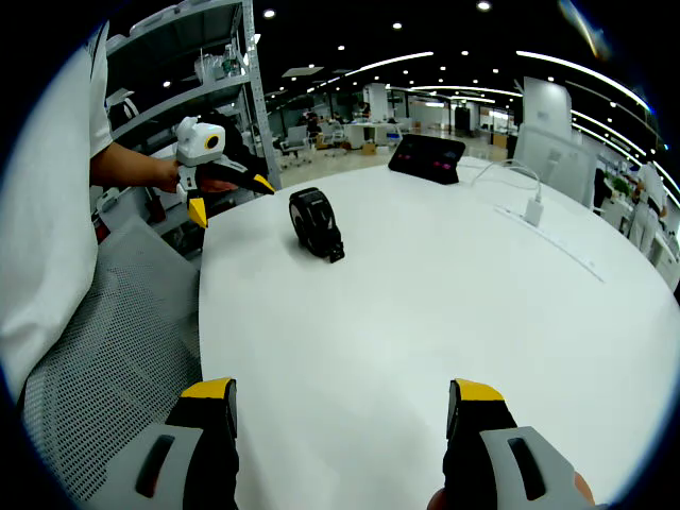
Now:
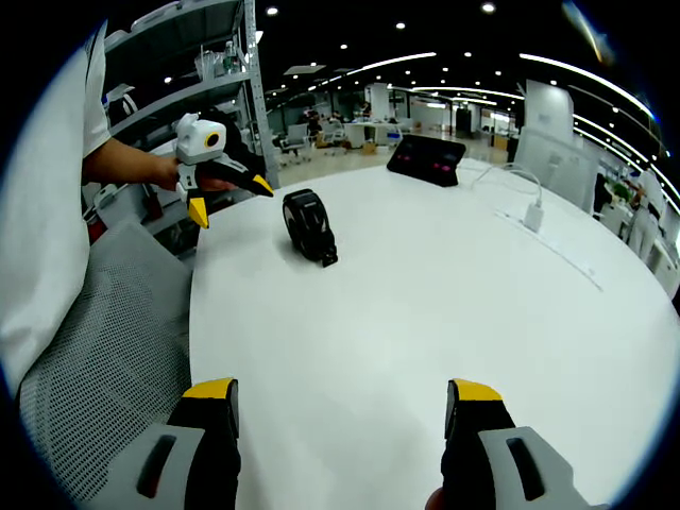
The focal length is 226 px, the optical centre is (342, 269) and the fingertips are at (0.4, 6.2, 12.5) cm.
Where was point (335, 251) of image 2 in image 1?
[342, 247]
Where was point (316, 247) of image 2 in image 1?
[322, 243]
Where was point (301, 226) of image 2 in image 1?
[308, 224]
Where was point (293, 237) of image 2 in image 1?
[300, 234]
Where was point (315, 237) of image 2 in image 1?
[321, 234]
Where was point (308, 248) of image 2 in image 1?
[315, 244]
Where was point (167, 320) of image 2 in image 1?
[176, 318]
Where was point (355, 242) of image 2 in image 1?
[359, 240]
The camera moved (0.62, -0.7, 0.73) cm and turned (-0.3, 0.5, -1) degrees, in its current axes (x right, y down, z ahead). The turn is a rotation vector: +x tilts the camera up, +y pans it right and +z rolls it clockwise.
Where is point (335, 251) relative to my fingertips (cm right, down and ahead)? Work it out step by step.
Same point in image 1: (342, 247)
Lens distortion: small
Without the rotation = (342, 247) rotated by (0.3, -0.5, 1) degrees = (340, 246)
Parallax in x = 340 - 335 = 5 px, too small to triangulate
Depth by eye ~ 30.4 cm
Right of the camera = (x - centre x) * depth / focal length = (335 - 342) * 30.4 / 226 = -0.9 cm
Down from the camera = (y - centre y) * depth / focal length = (251 - 269) * 30.4 / 226 = -2.4 cm
Offset = (right, down, depth) - fingertips = (-0.9, -2.4, 30.4) - (0.4, 6.2, 12.5) = (-1.3, -8.6, 17.9) cm
Would closing now pinch that exact spot? no
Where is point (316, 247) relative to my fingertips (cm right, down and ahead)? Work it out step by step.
Same point in image 1: (322, 243)
Lens distortion: small
Without the rotation = (322, 243) rotated by (0.3, -0.5, 1) degrees = (320, 241)
Parallax in y = 241 - 247 = -6 px, too small to triangulate
Depth by eye ~ 29.3 cm
Right of the camera = (x - centre x) * depth / focal length = (316 - 342) * 29.3 / 226 = -3.4 cm
Down from the camera = (y - centre y) * depth / focal length = (247 - 269) * 29.3 / 226 = -2.9 cm
Offset = (right, down, depth) - fingertips = (-3.4, -2.9, 29.3) - (0.4, 6.2, 12.5) = (-3.8, -9.1, 16.8) cm
Would closing now pinch that exact spot? no
